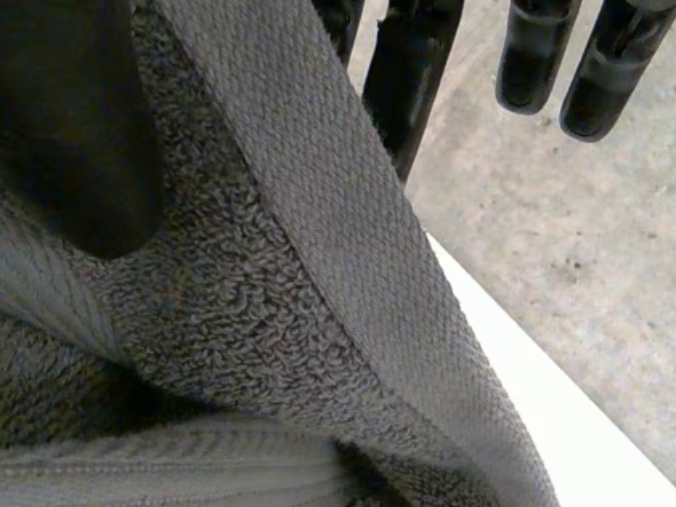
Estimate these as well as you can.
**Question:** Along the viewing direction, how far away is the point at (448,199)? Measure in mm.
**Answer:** Estimated at 630 mm.

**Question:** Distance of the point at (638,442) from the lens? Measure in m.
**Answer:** Looks like 0.553 m.

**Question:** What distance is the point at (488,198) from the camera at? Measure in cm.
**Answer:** I'd say 61.2 cm.

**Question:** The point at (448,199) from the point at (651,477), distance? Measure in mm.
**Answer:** The distance is about 305 mm.

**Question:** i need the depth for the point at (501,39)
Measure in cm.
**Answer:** I'd estimate 60.6 cm.

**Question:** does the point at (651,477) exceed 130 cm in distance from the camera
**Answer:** no

